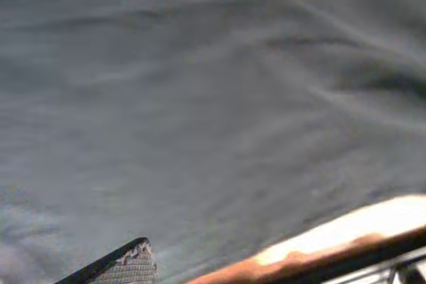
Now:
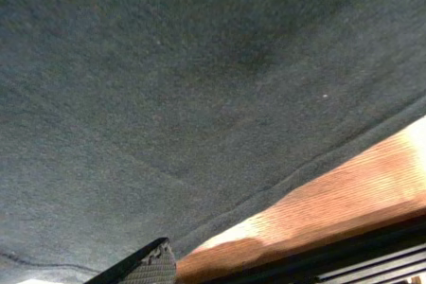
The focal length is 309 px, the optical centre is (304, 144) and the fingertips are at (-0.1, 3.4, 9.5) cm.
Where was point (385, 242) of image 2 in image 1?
[364, 262]
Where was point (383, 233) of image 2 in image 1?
[363, 256]
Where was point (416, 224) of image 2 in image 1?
[382, 251]
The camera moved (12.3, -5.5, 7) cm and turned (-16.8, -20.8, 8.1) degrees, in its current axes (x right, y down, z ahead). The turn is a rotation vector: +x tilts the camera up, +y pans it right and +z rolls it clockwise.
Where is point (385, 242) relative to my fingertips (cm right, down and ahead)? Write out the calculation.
In image 1: (364, 262)
Lens distortion: small
With the camera's turn undone = (364, 262) rotated by (16.8, 20.8, -8.1) degrees = (499, 157)
Shift in x = 499 - 385 = 114 px
Pixels from centre = 499 - 304 = 195 px
Depth = (focal length * move right - pixels from centre * move ahead) / shift = (309 * 12.3 - 195 * 7) / 114 = (3800.7 - 1365) / 114 = 2435.7 / 114 = 21.4 cm
Right of the camera = (x - centre x) * depth / focal length = (385 - 304) * 21.4 / 309 = 5.6 cm
Down from the camera = (y - centre y) * depth / focal length = (242 - 144) * 21.4 / 309 = 6.8 cm
Offset = (right, down, depth) - fingertips = (5.6, 6.8, 21.4) - (-0.1, 3.4, 9.5) = (5.7, 3.4, 11.9) cm
Would the fingertips close on that exact spot? no
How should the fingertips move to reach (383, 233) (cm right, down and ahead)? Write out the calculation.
In image 1: (363, 256)
Lens distortion: small
With the camera's turn undone = (363, 256) rotated by (16.8, 20.8, -8.1) degrees = (497, 151)
Shift in x = 497 - 383 = 114 px
Pixels from centre = 497 - 304 = 193 px
Depth = (focal length * move right - pixels from centre * move ahead) / shift = (309 * 12.3 - 193 * 7) / 114 = (3800.7 - 1351) / 114 = 2449.7 / 114 = 21.5 cm
Right of the camera = (x - centre x) * depth / focal length = (383 - 304) * 21.5 / 309 = 5.5 cm
Down from the camera = (y - centre y) * depth / focal length = (233 - 144) * 21.5 / 309 = 6.2 cm
Offset = (right, down, depth) - fingertips = (5.5, 6.2, 21.5) - (-0.1, 3.4, 9.5) = (5.6, 2.8, 12.0) cm
Would the fingertips close on that exact spot? no
